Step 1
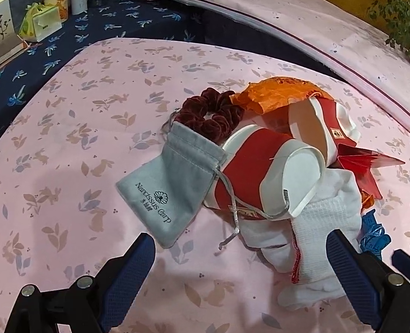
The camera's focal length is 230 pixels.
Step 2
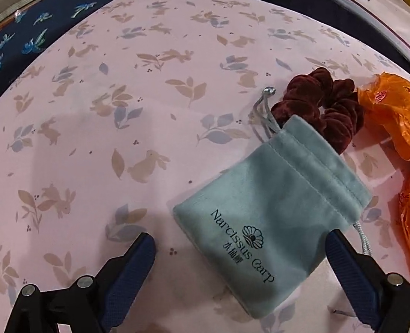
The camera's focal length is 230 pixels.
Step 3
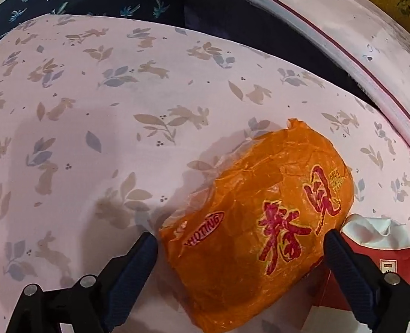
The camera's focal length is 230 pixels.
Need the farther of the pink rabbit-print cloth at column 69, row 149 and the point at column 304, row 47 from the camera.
the point at column 304, row 47
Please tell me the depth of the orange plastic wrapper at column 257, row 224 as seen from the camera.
10.6 cm
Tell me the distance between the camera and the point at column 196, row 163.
14.8 cm
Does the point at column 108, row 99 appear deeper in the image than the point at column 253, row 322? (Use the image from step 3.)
yes
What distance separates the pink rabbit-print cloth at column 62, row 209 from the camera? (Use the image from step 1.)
19.4 cm
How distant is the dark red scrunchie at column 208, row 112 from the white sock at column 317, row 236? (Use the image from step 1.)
17.3 cm
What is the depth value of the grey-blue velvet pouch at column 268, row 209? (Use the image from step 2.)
12.3 cm
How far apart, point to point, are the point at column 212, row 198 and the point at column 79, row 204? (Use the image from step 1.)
12.9 cm
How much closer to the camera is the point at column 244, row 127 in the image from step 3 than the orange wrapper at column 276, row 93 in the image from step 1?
3.2 cm
